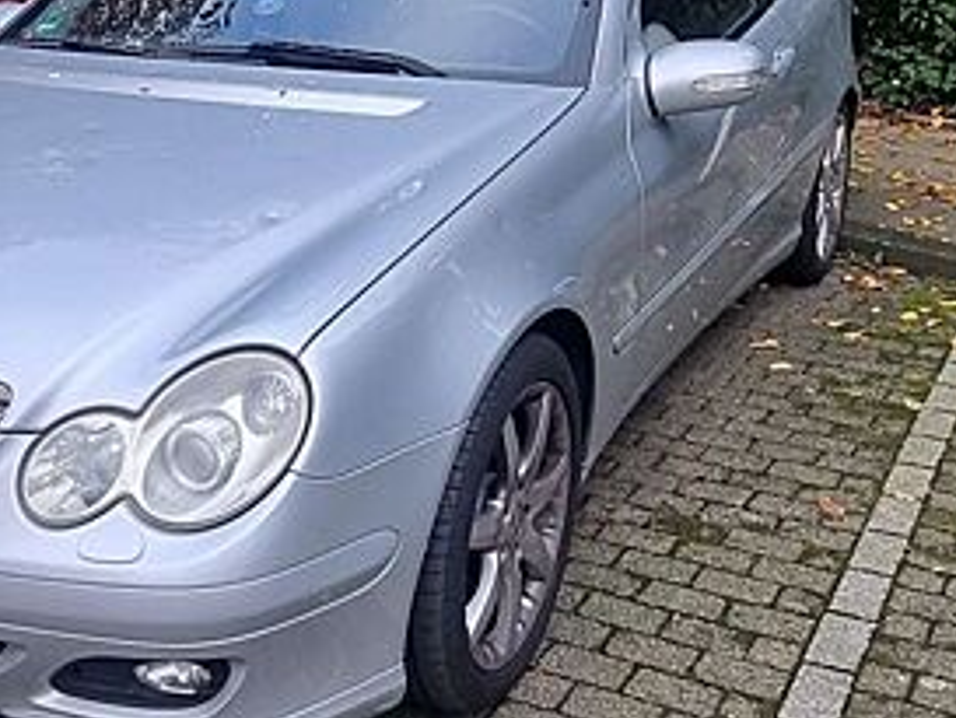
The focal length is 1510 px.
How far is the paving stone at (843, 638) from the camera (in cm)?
310.5
